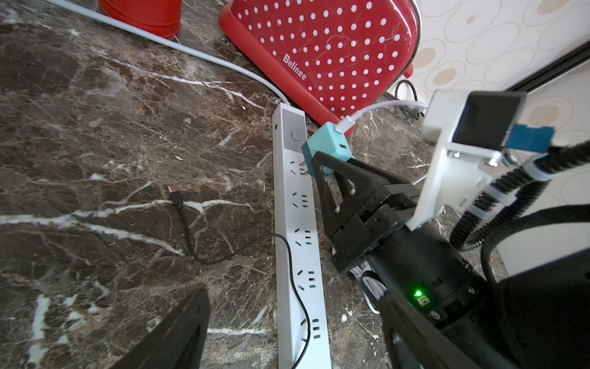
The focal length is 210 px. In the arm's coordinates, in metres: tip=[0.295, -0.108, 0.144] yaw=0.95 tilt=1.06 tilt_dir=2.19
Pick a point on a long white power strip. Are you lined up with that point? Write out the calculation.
Long white power strip: pixel (299, 242)
Where the gripper would land, going straight down: (221, 303)
Offset right in the image ≈ 0.069 m
Offset up in the image ≈ 0.057 m
Image right, in the arm's axes = (cos(yaw), sin(yaw)) = (cos(0.95), sin(0.95)) = (0.582, 0.813)
Image up, in the arm's axes = (-sin(yaw), cos(yaw)) = (-0.813, 0.582)
Move = offset right × image right + offset up × image up = 0.069 × (0.582, 0.813) + 0.057 × (-0.813, 0.582) = (-0.006, 0.089) m
Target = tip + move = (0.295, -0.108) + (-0.006, 0.089) = (0.289, -0.019) m
Distance to move = √((-0.006)² + 0.089²) = 0.089 m
Lined up (within 0.02 m)? 0.089 ≥ 0.02, so no
